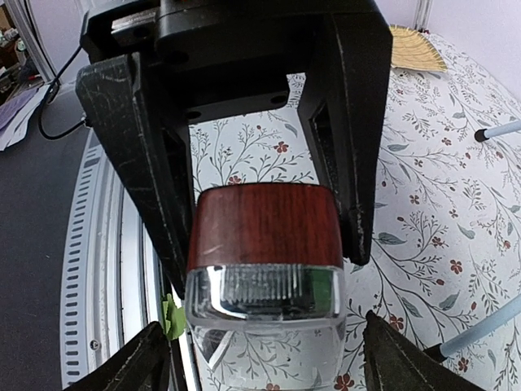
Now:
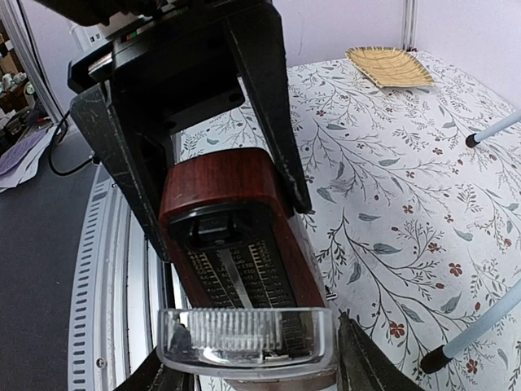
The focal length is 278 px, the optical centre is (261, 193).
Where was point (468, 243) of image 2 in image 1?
[470, 241]
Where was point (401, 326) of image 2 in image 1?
[401, 319]
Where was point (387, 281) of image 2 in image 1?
[390, 273]
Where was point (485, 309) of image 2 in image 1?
[480, 310]
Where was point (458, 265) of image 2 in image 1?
[459, 263]
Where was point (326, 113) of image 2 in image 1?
hidden
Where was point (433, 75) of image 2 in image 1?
[445, 61]
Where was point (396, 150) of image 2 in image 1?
[405, 135]
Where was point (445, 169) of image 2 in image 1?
[453, 161]
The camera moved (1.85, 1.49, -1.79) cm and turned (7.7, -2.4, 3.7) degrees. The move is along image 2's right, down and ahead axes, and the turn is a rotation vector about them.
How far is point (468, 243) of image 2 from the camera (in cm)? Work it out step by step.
Same point in image 1: (470, 241)
Lens distortion: too large to triangulate
Estimated depth ≈ 25.3 cm
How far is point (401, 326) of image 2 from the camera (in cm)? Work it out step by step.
Same point in image 1: (401, 319)
Lens distortion: too large to triangulate
Estimated depth ≈ 21.3 cm
